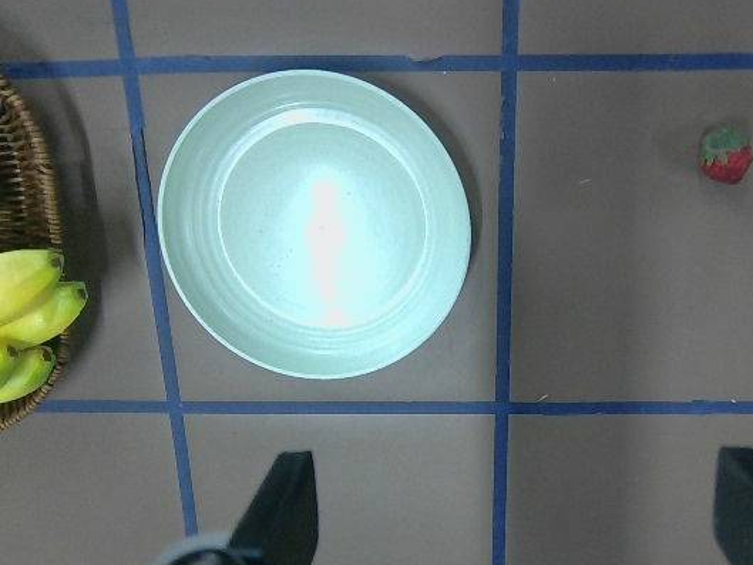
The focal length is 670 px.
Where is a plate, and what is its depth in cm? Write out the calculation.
Pixel: (315, 224)
Edges: (160, 224), (469, 224)
Apparent size = 469 − 160 = 309 px
Real size ≈ 19.5 cm
Distance from the camera = focal length × real size / apparent size = 670 × 19.5 / 309 = 42.3 cm
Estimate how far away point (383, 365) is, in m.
0.45
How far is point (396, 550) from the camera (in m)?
0.52
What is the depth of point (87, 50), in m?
0.41
